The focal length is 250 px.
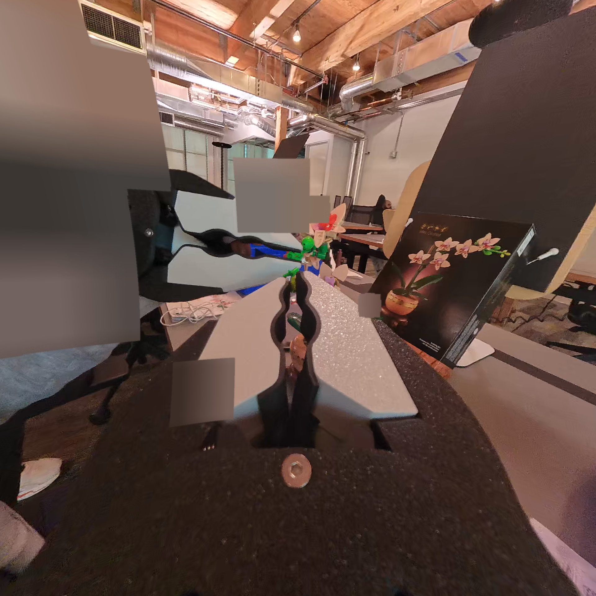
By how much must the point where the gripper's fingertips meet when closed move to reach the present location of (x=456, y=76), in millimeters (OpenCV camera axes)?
(2559, -3559, 3893)

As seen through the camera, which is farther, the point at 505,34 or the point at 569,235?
the point at 505,34

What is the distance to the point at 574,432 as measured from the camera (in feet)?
1.134

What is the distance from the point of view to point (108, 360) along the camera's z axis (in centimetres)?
44.0

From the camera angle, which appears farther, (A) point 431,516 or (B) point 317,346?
(B) point 317,346

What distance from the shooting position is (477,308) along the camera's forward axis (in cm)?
36.8

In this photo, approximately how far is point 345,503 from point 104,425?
1.375m

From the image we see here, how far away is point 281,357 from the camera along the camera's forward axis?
78 millimetres

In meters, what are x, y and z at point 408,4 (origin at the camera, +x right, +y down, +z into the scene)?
(1.268, -3.379, 2.882)

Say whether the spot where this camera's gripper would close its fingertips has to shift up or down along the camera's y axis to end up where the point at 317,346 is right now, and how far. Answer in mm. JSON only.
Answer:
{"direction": "down", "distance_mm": 27}

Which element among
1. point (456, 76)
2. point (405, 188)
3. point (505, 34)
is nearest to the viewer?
point (405, 188)

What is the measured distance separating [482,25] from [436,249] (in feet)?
5.684

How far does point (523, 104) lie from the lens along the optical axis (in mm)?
439

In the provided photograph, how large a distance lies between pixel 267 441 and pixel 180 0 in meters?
5.458

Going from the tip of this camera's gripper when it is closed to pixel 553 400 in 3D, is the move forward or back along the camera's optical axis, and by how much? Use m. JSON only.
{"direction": "forward", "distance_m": 0.262}

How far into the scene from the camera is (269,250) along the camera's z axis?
900 millimetres

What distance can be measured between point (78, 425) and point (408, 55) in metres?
4.730

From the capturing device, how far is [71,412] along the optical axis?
1.075 meters

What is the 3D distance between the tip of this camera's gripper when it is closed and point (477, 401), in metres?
0.404

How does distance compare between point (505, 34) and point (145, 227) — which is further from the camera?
point (505, 34)

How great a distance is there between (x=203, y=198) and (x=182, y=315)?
40.3cm

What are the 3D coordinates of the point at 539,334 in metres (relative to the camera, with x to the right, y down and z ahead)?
(2.261, 0.341, 2.339)

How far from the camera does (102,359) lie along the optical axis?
278mm

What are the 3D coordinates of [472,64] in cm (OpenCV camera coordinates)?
(268.4, -359.5, 384.4)

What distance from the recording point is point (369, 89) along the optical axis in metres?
3.832

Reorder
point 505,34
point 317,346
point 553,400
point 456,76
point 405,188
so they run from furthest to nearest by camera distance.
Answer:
point 456,76 > point 505,34 > point 405,188 > point 553,400 > point 317,346

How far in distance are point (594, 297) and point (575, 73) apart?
4.589ft
